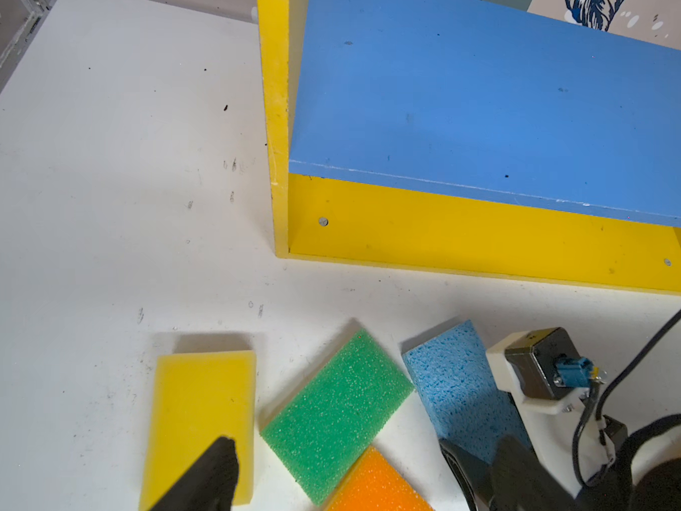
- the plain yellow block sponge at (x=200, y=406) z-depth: 25 cm
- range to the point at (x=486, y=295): 35 cm
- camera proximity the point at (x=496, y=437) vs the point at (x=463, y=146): the point at (x=463, y=146)
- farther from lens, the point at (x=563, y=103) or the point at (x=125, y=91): the point at (x=125, y=91)
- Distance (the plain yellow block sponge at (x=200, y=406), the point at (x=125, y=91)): 33 cm
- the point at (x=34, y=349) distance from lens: 28 cm
